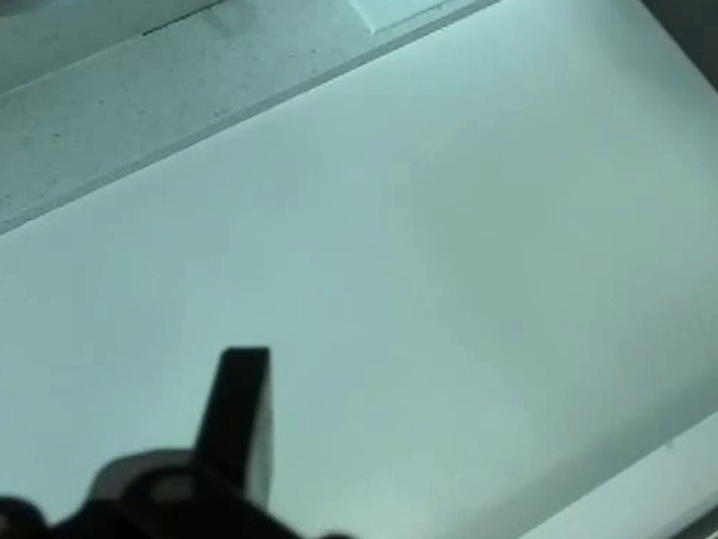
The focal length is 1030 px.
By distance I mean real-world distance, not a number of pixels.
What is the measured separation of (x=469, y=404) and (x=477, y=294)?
8.8cm

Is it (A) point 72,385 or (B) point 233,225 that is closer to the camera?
(A) point 72,385

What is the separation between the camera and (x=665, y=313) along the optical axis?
0.806 metres

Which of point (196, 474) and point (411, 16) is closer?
point (196, 474)

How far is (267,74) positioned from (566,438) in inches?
14.77

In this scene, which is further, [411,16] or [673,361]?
[411,16]

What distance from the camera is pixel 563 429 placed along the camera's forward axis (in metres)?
0.768

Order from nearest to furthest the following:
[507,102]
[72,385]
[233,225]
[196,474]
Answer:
[196,474], [72,385], [233,225], [507,102]

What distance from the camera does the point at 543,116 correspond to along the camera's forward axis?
0.865 m

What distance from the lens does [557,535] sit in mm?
430

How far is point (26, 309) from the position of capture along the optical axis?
30.53 inches

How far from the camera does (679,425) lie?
0.774 meters

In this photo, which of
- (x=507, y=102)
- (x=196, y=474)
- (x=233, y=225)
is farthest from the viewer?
(x=507, y=102)

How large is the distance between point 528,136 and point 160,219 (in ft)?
1.011

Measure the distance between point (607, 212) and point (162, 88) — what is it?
1.225 feet

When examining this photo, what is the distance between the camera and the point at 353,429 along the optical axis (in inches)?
29.81

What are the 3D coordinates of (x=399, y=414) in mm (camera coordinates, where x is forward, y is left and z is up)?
(763, -30, -107)

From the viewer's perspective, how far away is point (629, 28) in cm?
90.4

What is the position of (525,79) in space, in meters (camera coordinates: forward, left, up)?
(0.879, -0.141, 0.161)

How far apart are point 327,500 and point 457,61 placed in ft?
1.264

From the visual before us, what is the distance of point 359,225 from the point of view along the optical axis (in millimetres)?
819

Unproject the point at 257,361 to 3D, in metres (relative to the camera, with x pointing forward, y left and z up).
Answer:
(0.145, 0.014, -0.013)

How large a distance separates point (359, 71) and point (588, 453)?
1.191ft
